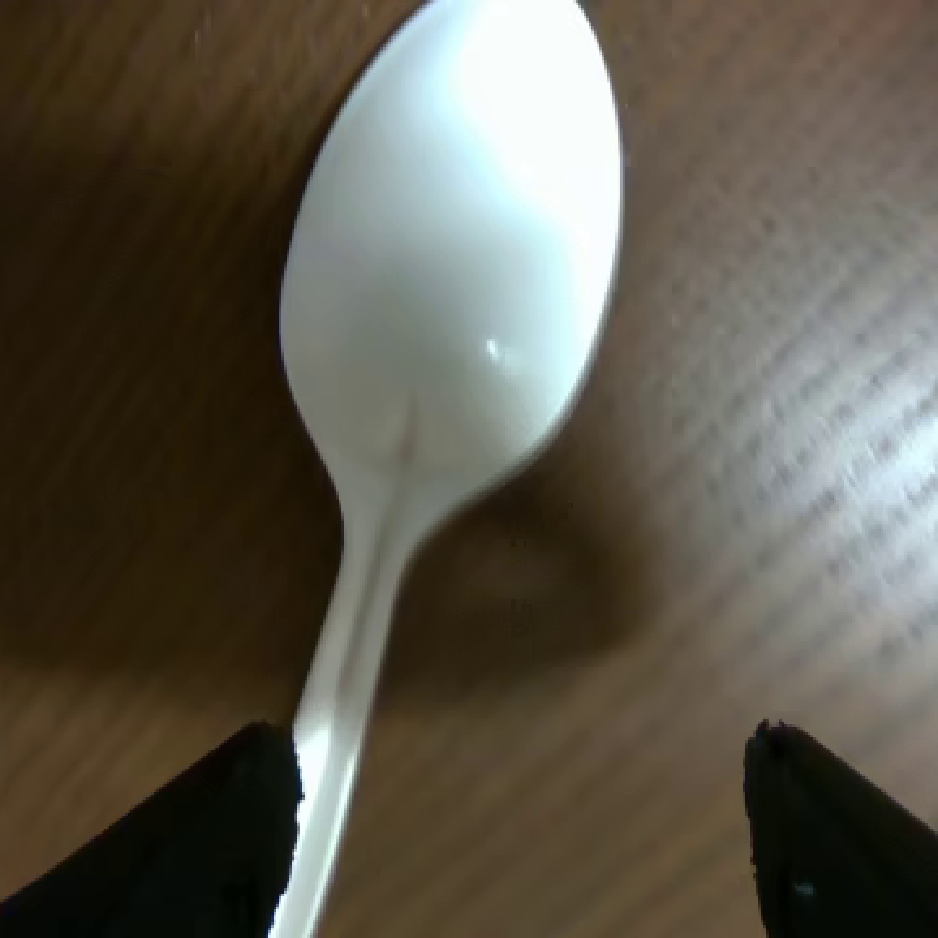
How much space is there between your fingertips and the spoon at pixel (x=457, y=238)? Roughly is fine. 6 centimetres
